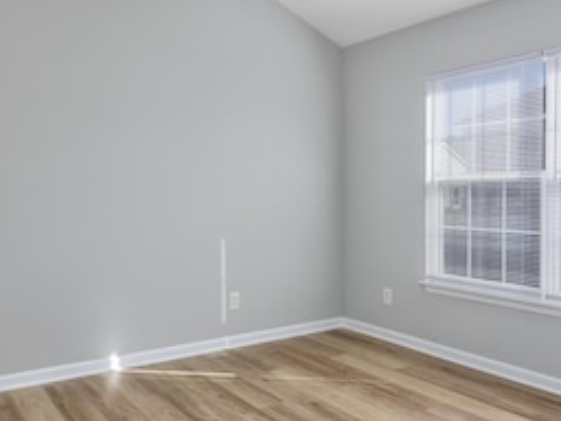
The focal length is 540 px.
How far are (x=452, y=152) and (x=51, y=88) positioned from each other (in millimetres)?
2788

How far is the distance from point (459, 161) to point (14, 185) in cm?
299

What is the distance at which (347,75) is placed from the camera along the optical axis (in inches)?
186

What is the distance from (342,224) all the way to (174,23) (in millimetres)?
2207

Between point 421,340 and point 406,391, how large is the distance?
34.2 inches

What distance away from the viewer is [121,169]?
3.64 metres

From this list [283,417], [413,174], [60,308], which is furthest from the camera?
[413,174]

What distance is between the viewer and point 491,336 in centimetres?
361

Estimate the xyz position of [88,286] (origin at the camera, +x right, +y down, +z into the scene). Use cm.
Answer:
(-126, 49, 353)

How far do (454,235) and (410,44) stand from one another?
150 cm

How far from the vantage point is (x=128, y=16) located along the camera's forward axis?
3629 millimetres

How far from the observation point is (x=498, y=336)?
11.7ft

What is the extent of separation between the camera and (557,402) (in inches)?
122

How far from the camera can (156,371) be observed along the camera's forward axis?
11.8 feet

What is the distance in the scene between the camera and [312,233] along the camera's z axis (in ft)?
15.2

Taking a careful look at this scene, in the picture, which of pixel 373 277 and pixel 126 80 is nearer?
pixel 126 80

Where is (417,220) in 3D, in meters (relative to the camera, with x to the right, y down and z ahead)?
(1.05, 0.07, 4.15)

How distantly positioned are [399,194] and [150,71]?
212 cm

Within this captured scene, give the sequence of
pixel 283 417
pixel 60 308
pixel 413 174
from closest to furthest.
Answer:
pixel 283 417, pixel 60 308, pixel 413 174

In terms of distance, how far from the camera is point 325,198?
15.4 ft

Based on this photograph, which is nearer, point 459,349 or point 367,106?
point 459,349

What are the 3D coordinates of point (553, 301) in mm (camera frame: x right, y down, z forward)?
(1651, 544, 3279)
